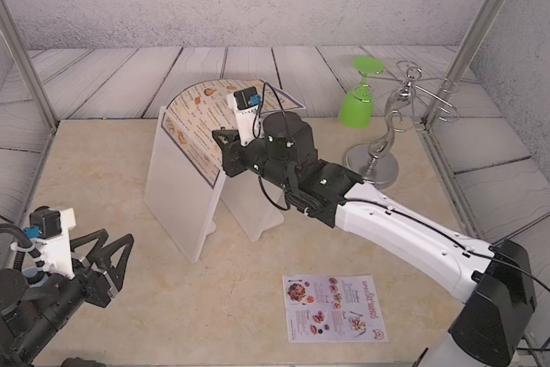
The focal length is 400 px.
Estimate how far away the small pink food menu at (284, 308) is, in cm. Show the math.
Edge pixels: (281, 275), (287, 342)
Physical size ≈ 13.8 cm
Size in pixels = √((287 - 281)² + (342 - 275)²) = 67 px
Depth = focal length × physical size / size in pixels = 400 × 13.8 / 67 = 82.4 cm
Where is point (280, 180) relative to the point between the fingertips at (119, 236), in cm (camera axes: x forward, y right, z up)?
-0.2, 24.7, 8.5
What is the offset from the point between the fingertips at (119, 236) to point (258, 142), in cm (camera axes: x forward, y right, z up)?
5.1, 21.7, 14.5
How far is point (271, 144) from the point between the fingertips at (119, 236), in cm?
27.0
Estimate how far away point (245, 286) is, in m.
0.905
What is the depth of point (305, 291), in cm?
89.4
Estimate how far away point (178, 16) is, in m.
1.013
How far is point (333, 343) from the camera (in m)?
0.827
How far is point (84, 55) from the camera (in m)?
1.099
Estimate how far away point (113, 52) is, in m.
1.091
